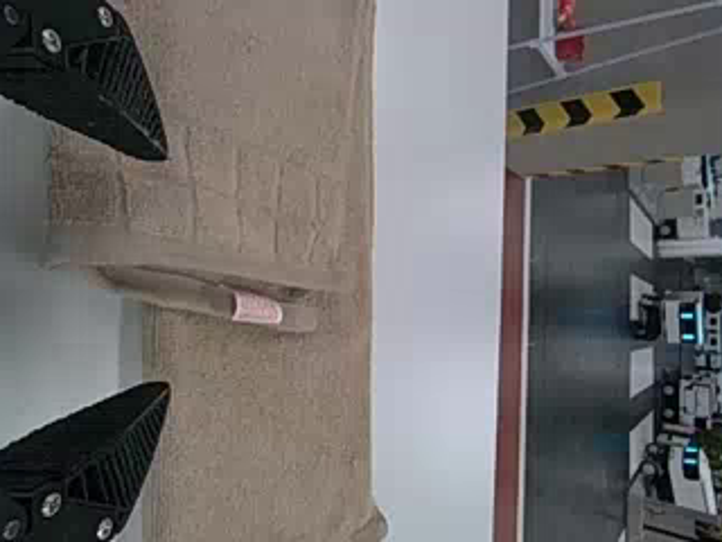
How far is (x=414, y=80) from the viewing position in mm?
419

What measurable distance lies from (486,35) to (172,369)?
48.0 cm

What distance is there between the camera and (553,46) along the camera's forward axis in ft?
5.836

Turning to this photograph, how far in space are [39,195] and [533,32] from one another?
234.2 cm

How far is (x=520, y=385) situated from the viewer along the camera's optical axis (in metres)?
2.974

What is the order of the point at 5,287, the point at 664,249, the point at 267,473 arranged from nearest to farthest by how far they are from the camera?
the point at 5,287 → the point at 267,473 → the point at 664,249

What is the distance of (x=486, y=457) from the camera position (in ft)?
1.693

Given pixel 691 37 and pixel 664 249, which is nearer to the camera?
pixel 691 37

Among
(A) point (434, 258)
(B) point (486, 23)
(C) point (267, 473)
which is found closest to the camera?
(C) point (267, 473)

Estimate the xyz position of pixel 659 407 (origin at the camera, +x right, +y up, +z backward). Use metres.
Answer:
(4.557, -2.082, -7.459)

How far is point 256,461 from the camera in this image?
0.881ft

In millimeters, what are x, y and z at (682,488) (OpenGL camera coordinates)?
(3712, -2516, -5648)

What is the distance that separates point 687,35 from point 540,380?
7.131 feet

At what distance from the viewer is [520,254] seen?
2.976 metres

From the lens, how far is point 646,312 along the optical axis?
6167 mm

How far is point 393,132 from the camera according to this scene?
39.6 centimetres

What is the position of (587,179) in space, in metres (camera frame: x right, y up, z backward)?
(2.007, 0.811, -4.335)

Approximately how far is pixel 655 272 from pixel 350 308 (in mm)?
8431

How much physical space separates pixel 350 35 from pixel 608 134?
2173mm

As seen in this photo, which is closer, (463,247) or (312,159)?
(312,159)

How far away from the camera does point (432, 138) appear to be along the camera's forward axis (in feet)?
1.449

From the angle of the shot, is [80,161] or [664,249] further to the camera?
[664,249]

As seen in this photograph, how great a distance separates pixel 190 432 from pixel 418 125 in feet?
1.006
